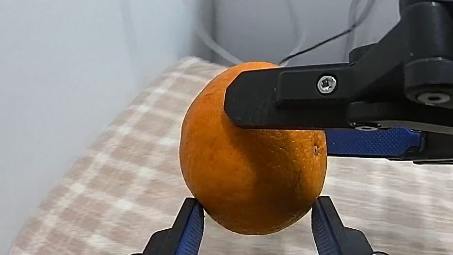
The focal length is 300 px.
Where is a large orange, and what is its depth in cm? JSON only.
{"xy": [257, 180], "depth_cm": 10.5}
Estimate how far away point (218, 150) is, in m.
0.107
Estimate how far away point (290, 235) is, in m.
0.227
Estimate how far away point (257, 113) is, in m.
0.091
